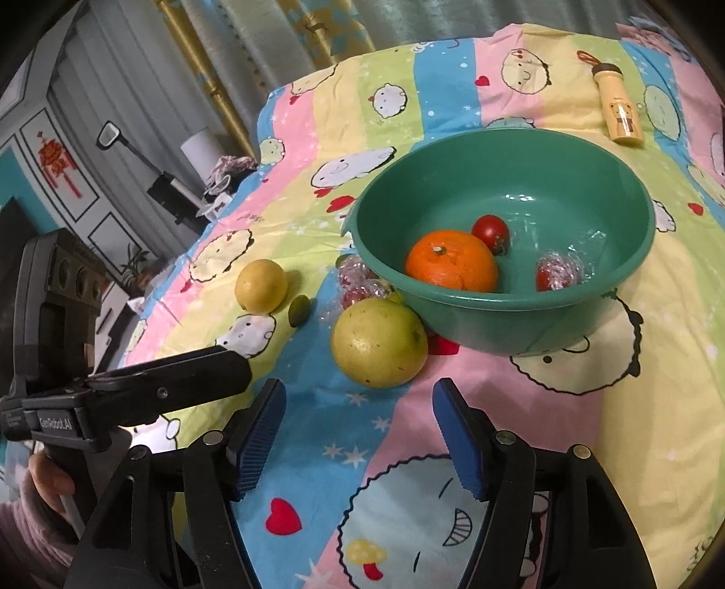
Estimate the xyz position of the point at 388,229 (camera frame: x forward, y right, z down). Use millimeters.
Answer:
(211, 22, -62)

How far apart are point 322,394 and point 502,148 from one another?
261mm

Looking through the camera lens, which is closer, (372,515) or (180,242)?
(372,515)

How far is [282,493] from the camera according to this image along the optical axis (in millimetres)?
146

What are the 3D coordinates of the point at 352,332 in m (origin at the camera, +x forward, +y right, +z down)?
(0.152, -0.004, 0.013)

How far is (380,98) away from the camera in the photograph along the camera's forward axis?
44.6cm

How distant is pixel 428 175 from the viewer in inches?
9.04

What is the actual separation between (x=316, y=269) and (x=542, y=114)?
0.471m

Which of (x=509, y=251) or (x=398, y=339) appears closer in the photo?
(x=398, y=339)

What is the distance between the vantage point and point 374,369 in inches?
5.71

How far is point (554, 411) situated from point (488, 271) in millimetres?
92

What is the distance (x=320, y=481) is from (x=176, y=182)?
152.8 centimetres

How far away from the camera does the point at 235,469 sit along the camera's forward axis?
0.065 metres

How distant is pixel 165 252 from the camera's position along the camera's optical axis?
6.276ft

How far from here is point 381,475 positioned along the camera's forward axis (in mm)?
136

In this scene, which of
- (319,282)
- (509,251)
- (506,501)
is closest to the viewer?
(506,501)

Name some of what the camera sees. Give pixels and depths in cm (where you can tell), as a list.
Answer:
- small yellow bottle (620,109)
- small red tomato (490,231): 19.1 cm

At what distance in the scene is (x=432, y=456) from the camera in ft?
0.430
